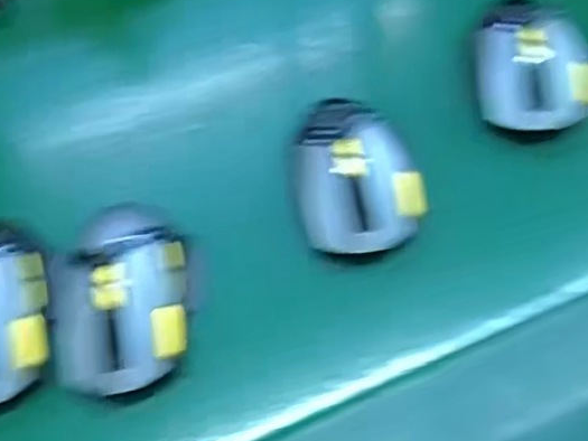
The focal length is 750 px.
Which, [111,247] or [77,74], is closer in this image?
[111,247]

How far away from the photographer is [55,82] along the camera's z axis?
2.195 ft

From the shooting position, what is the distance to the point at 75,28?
65.0 centimetres

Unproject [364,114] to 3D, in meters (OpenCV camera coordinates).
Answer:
(0.043, -0.064, 0.455)

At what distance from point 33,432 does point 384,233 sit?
21.8 cm

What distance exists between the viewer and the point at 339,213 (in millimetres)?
428

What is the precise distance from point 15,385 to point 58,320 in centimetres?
4.0

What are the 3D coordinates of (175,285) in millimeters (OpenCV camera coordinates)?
(-65, 36, 408)

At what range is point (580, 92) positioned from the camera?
1.528ft

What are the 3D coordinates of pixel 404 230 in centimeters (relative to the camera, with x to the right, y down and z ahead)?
(6.4, 0.6, 42.7)

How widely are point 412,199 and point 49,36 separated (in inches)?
14.83

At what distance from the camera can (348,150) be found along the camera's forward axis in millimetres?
435

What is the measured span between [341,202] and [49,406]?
0.19 meters

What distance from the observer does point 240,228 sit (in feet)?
2.51

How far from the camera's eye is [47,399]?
1.289 feet

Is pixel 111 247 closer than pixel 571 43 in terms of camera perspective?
Yes

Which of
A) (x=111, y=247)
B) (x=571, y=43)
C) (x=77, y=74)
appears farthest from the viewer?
(x=77, y=74)

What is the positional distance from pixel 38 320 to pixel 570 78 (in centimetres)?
34.7

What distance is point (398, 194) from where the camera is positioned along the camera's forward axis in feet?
1.40

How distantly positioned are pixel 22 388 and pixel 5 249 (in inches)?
3.13

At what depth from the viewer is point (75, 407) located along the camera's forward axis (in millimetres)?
393

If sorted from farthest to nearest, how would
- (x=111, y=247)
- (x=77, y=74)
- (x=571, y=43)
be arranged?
(x=77, y=74) → (x=571, y=43) → (x=111, y=247)
